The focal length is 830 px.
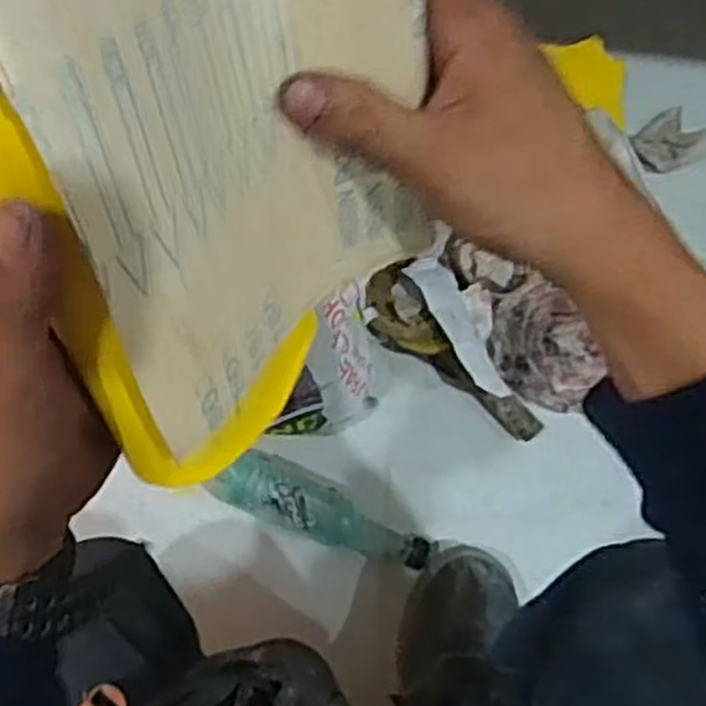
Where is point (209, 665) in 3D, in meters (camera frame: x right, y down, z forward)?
(-0.071, 0.152, 0.404)

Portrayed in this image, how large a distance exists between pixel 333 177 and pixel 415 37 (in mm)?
57

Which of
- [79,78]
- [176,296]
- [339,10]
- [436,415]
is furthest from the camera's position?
[436,415]

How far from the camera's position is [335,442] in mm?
894

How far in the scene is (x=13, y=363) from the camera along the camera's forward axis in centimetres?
21.8

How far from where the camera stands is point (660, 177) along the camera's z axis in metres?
1.066

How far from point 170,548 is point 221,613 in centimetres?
8.0

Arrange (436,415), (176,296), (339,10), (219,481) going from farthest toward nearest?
(436,415)
(219,481)
(339,10)
(176,296)

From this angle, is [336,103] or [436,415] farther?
[436,415]

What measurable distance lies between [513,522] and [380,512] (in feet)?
0.455

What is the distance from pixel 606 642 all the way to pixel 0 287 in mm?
332

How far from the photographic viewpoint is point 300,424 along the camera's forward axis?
777 millimetres

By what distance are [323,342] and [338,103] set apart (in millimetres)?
424

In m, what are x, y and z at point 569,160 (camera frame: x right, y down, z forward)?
(0.070, -0.066, 0.297)

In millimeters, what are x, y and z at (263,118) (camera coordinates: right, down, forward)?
(-32, -81, 283)

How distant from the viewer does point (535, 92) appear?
0.293 metres

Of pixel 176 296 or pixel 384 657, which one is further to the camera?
pixel 384 657

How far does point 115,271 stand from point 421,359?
74.2 centimetres

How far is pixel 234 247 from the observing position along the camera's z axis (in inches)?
11.05

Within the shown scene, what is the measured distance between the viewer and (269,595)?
0.832 metres

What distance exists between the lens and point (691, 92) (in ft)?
3.587

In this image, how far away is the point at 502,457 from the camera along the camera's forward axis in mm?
915

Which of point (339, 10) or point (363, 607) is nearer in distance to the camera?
point (339, 10)
